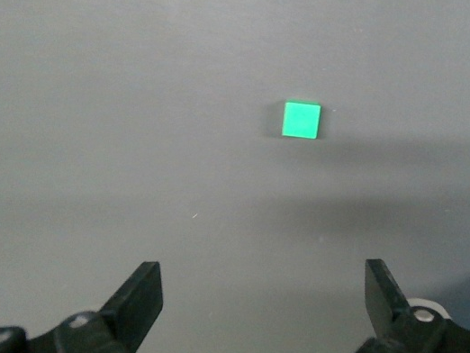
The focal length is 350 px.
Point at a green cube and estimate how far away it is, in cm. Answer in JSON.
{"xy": [300, 113], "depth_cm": 36.5}
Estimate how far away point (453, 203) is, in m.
0.419
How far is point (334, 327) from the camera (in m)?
0.460
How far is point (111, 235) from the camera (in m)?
0.431
